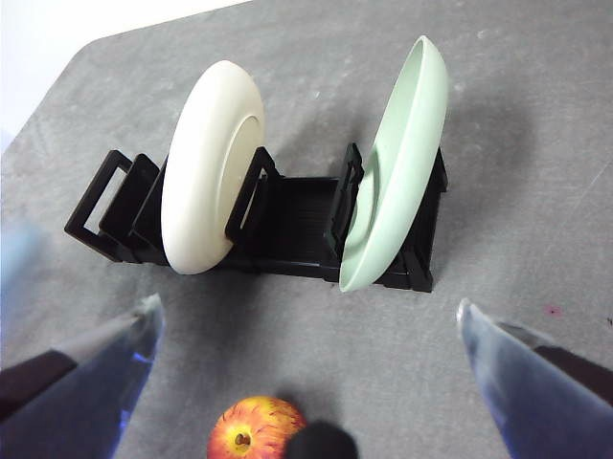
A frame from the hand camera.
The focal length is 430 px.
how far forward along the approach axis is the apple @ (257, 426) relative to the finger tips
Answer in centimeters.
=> 11.6 centimeters.
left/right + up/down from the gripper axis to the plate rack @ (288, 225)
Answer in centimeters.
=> Left by 2.7 centimeters, down by 9.4 centimeters.
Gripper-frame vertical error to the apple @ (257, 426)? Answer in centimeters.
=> Down by 16.6 centimeters.
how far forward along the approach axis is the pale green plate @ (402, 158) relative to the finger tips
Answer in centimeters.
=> 12.9 centimeters.
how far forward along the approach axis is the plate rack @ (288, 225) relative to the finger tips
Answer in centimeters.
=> 32.3 centimeters.
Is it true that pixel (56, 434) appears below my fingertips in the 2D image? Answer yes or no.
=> Yes.
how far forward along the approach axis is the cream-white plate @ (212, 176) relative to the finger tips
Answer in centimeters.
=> 20.7 centimeters.
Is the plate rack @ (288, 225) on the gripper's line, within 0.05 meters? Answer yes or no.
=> No.
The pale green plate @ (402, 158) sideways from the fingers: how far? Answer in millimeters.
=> Right by 51 millimeters.
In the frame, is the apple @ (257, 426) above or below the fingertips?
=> Below.
